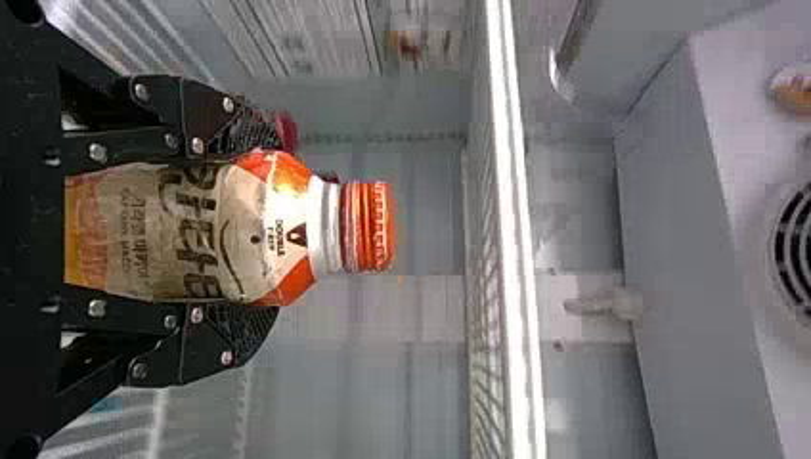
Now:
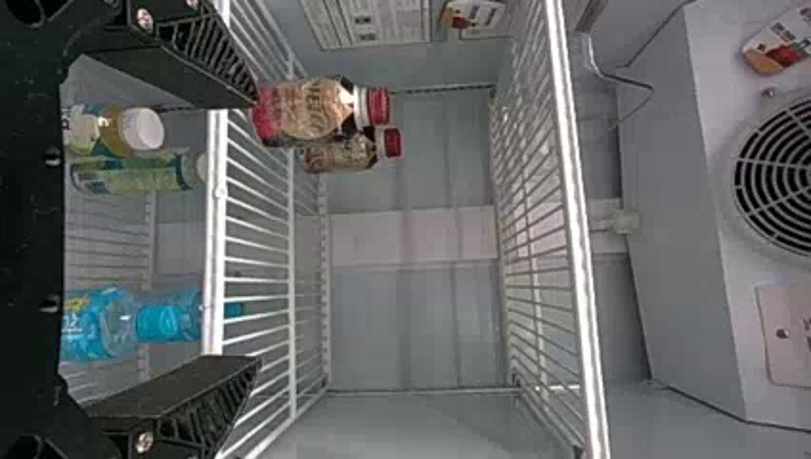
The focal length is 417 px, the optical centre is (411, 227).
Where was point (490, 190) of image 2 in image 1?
[460, 254]
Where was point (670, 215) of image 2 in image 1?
[684, 299]
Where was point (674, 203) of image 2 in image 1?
[689, 284]
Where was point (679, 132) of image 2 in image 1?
[692, 192]
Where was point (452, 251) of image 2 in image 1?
[410, 329]
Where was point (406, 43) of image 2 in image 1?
[352, 77]
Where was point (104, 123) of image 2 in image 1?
out of view
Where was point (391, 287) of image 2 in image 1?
[331, 372]
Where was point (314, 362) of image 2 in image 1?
out of view
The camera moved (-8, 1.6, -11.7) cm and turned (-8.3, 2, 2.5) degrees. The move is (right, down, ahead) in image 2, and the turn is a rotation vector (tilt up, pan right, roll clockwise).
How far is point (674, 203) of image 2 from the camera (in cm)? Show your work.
Same point in image 1: (689, 284)
Lens distortion: small
With the camera's turn undone = (689, 284) rotated by (8.3, -2, -2.5) degrees = (667, 211)
Disparity in y = 211 − 203 = 8 px, too small to triangulate
Estimated depth ≈ 51.4 cm
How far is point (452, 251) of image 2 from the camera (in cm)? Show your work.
Same point in image 1: (410, 329)
Lens distortion: small
With the camera's turn undone = (410, 329) rotated by (8.3, -2, -2.5) degrees = (399, 267)
Disparity in x = 399 − 452 = -53 px
Pixels from centre = 399 − 411 = -12 px
Depth = (focal length × move right − pixels from centre × move ahead) ÷ disparity = (417 × (-8) − (-12) × (-11.7)) ÷ (-53) = (-3336 − 140.4) ÷ (-53) = -3476.4 ÷ (-53) = 65.6 cm
